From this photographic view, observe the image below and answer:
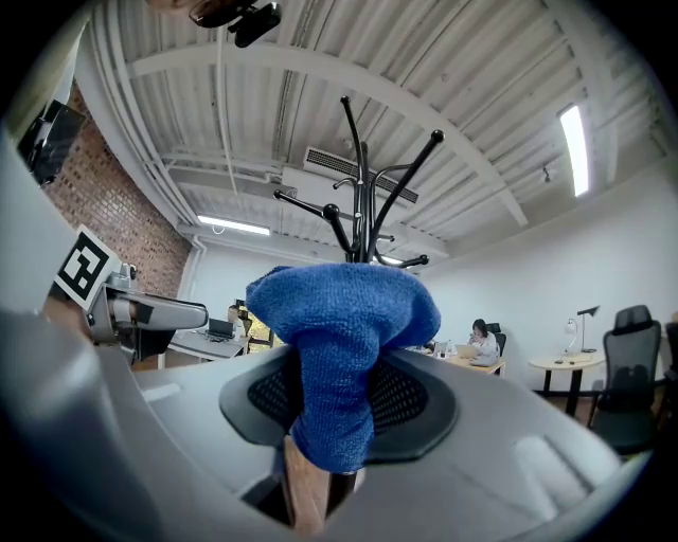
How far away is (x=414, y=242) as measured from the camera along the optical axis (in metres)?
2.783

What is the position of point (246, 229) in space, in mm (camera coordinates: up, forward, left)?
(566, 2188, 1434)

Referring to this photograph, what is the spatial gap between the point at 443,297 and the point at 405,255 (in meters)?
1.373

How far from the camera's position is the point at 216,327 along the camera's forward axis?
1.843m

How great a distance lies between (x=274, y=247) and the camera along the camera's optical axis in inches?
122.74

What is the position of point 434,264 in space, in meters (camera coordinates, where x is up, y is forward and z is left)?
(0.055, 3.483, -2.231)

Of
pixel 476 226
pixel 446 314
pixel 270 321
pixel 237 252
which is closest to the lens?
pixel 270 321

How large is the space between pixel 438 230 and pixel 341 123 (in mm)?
2527

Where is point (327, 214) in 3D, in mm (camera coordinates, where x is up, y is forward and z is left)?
(62, 186, 16)

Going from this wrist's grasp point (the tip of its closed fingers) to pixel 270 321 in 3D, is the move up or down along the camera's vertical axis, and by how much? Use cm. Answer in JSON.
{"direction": "up", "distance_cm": 2.4}

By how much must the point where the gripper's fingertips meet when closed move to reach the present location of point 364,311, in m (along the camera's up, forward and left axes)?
(0.033, -0.037, -0.018)

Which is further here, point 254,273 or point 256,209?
point 254,273

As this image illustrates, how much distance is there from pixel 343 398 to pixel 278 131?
2.083m

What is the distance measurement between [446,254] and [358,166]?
138.46 inches

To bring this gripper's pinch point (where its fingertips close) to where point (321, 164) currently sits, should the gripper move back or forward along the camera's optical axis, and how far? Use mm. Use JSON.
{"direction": "forward", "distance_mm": 1311}

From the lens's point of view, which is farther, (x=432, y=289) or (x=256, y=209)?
(x=432, y=289)

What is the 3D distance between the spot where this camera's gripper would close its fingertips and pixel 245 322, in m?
3.171

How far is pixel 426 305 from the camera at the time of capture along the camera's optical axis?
0.086 m

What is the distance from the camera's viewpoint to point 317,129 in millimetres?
1330

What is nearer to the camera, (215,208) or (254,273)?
(215,208)

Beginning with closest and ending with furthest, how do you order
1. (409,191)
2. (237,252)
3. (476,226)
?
(409,191)
(476,226)
(237,252)

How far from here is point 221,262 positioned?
3.172 meters

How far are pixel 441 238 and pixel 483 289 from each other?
4.378 feet

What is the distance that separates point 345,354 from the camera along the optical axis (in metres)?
0.069

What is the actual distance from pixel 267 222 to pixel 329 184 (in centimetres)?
200.8

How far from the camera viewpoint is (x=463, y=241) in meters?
2.806

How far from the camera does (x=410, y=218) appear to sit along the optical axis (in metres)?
2.593
